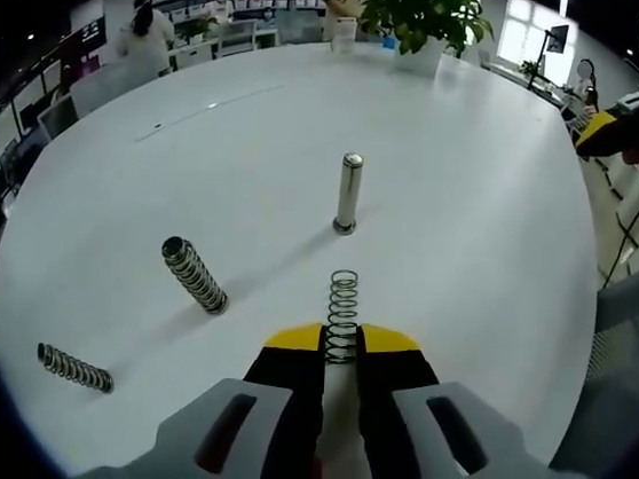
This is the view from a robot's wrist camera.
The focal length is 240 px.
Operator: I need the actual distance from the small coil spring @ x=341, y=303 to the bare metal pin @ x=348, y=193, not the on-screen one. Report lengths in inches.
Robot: 2.6in
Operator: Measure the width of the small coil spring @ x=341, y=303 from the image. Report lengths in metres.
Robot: 0.016m
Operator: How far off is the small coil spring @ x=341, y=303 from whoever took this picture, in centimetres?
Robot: 13.4cm
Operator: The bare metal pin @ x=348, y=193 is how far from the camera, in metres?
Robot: 0.148m
